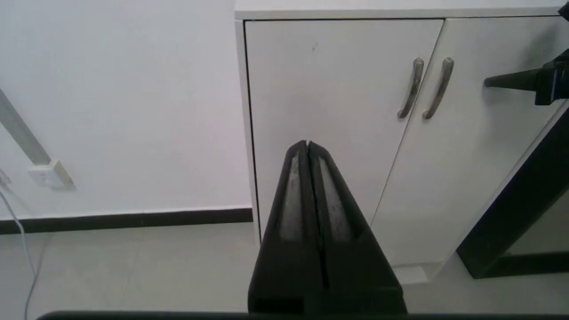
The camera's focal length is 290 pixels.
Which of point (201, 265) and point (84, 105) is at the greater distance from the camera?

point (201, 265)

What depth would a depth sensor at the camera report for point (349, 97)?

370 millimetres

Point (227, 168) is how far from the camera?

765 millimetres

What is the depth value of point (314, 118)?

385 millimetres

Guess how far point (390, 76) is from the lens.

358 millimetres

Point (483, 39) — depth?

338 millimetres

